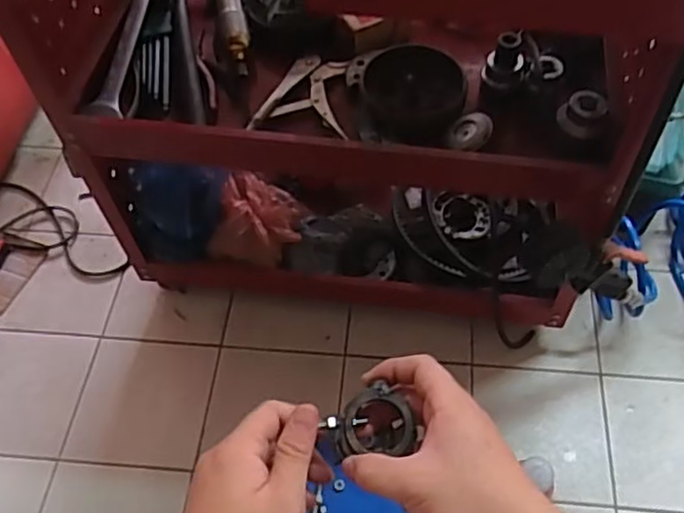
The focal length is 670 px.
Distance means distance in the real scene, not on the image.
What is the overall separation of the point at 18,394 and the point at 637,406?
0.97 metres

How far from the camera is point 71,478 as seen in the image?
3.268 ft

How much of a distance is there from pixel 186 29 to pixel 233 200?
261 millimetres

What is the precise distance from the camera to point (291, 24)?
950 mm

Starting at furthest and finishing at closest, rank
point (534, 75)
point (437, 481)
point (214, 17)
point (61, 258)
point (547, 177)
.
point (61, 258) > point (547, 177) > point (214, 17) > point (534, 75) > point (437, 481)

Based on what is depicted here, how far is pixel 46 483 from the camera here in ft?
3.23

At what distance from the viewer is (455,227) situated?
1.07m

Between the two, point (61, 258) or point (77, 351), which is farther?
point (61, 258)

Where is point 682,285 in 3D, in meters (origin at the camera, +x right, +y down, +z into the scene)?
(0.586, 0.051, 1.129)

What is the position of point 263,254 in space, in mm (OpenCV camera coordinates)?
(-121, -3, 1046)

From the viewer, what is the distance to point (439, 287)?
1.04 meters

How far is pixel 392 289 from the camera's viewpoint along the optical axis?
1.04 m

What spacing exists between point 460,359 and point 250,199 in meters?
0.42

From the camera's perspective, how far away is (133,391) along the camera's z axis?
1.07 meters

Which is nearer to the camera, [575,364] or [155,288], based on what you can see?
[575,364]

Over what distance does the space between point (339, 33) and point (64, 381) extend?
0.69m

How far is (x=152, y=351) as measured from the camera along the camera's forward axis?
111.1 cm

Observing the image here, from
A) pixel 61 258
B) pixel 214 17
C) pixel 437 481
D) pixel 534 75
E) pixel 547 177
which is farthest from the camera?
pixel 61 258

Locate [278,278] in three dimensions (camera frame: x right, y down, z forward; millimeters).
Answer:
(-99, 35, 1058)

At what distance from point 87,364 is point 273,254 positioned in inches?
14.00

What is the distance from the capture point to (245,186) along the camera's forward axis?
3.573 feet

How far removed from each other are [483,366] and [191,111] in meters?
0.59

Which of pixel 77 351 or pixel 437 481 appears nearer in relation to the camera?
pixel 437 481
